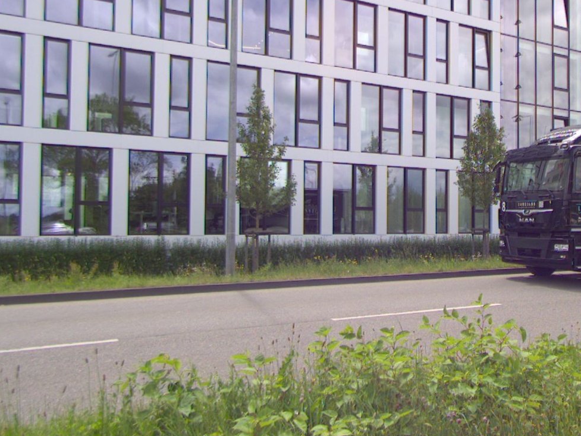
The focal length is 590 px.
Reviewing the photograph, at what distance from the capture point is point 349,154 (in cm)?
2563

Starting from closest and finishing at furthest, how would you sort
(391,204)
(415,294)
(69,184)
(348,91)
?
1. (415,294)
2. (69,184)
3. (348,91)
4. (391,204)

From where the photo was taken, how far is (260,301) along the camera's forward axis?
935 cm

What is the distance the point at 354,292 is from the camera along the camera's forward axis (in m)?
10.1

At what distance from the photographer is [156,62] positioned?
22.7 metres

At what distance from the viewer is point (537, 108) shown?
31919mm

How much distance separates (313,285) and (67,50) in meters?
14.8

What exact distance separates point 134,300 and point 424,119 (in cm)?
2021

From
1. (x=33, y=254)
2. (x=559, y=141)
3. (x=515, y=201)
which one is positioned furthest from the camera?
(x=33, y=254)

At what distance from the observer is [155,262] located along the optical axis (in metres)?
21.6

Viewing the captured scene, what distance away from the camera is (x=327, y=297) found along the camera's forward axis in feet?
32.0

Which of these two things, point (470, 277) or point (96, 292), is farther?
point (470, 277)

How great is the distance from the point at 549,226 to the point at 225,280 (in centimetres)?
669

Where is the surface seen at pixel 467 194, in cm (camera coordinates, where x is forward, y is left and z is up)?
(2283, -713, 92)

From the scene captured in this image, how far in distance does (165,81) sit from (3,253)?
25.4 ft

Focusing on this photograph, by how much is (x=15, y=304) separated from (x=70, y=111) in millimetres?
13553

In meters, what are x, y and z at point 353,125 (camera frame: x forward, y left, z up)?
(25.69, -2.82, 3.94)

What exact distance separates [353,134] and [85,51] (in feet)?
35.1

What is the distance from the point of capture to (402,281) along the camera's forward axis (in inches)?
451

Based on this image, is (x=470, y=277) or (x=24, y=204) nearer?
(x=470, y=277)

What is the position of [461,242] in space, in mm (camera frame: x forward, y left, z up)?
(26469, -7967, -1148)

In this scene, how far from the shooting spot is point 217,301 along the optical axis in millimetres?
9446
